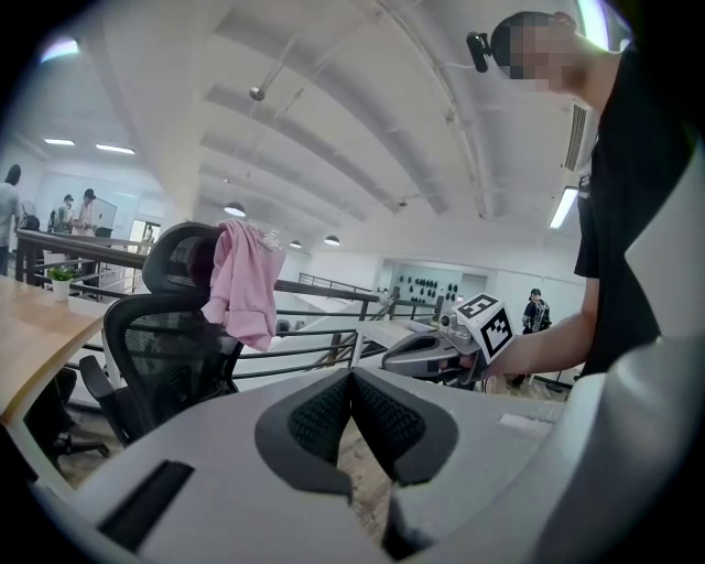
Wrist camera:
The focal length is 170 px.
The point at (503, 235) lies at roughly 309.7 centimetres from the camera.
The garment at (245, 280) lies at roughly 29.8 centimetres from the camera.
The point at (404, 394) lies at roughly 6.6 centimetres from the camera.
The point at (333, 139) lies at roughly 270.2 centimetres from the camera.
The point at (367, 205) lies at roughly 529.8 centimetres from the camera.
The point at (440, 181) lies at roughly 306.0 centimetres from the camera.
